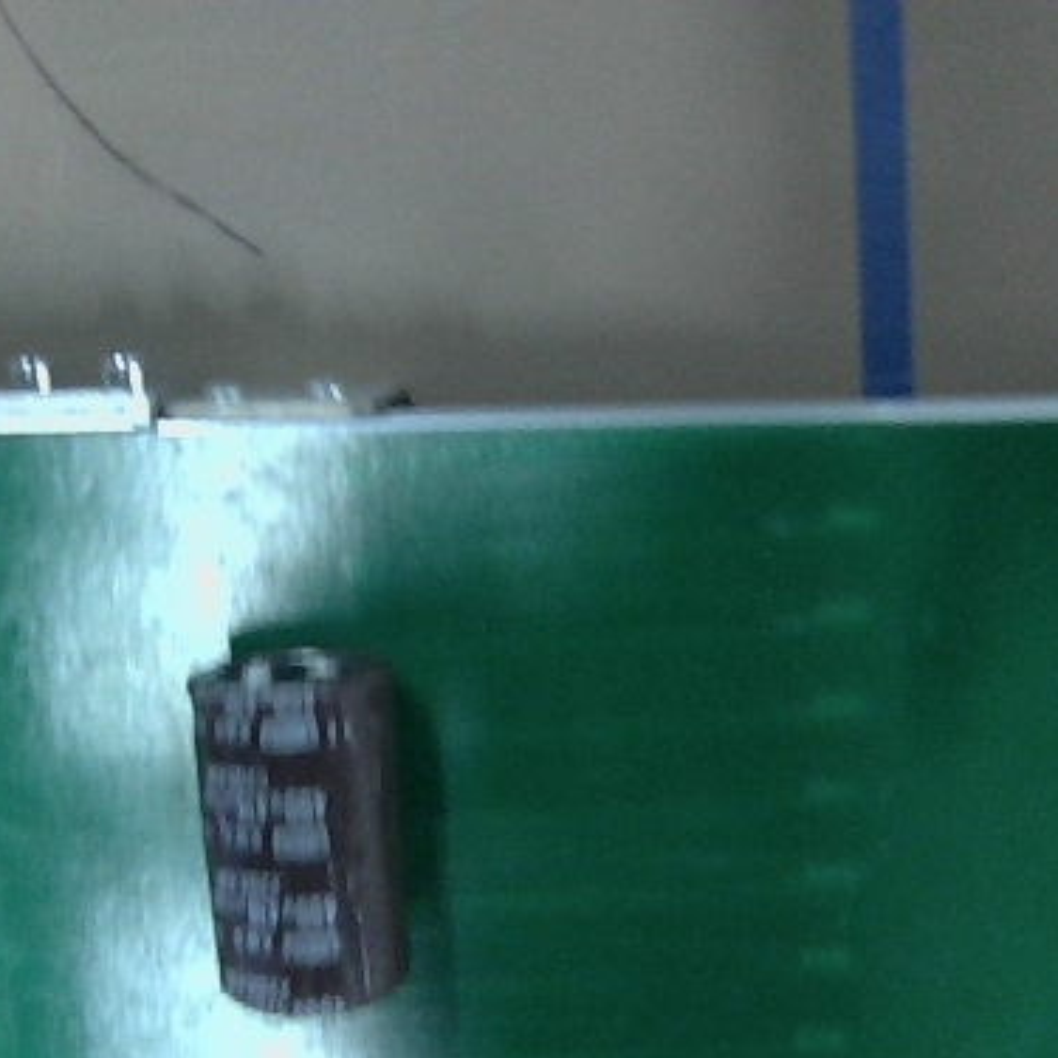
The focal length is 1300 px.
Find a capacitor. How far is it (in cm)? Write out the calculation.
Location: (297, 720)
Edges: (288, 650), (321, 1012)
Apparent size = √((321 − 288)² + (1012 − 650)²) = 364 px
Physical size ≈ 5.9 cm
Depth = focal length × physical size ÷ apparent size = 1300 × 5.9 ÷ 364 = 21.1 cm
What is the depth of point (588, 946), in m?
0.219
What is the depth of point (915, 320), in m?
0.255
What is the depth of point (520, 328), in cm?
26.0
